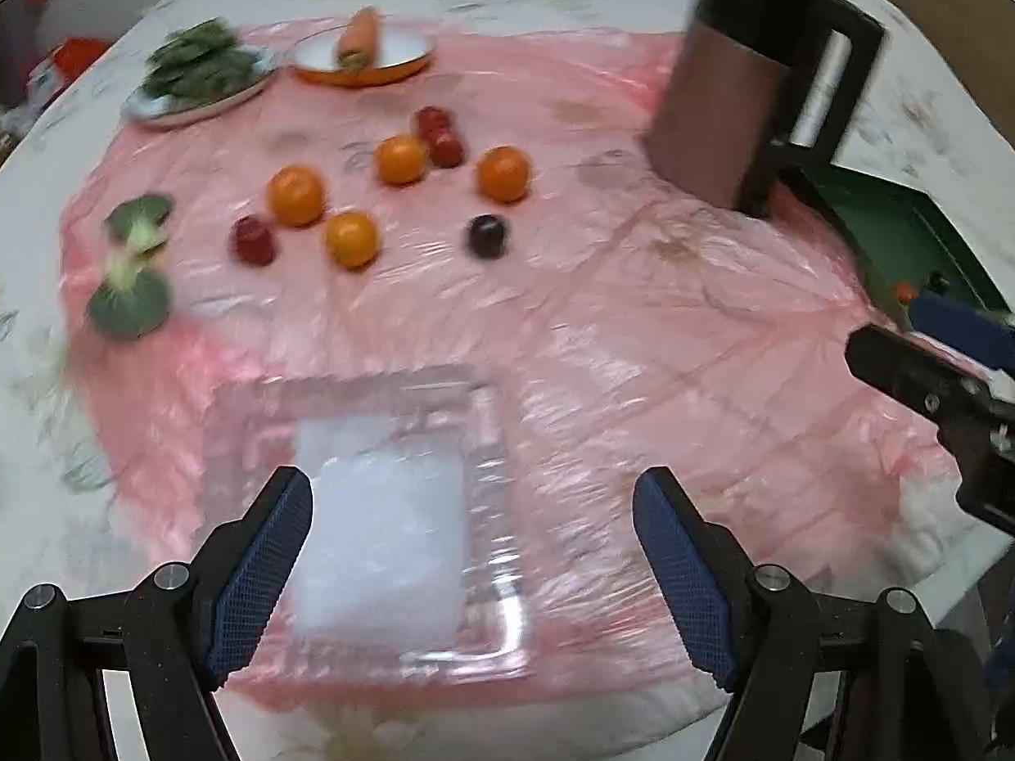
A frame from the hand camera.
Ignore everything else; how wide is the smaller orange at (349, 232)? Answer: 0.034 metres.
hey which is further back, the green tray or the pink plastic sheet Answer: The green tray.
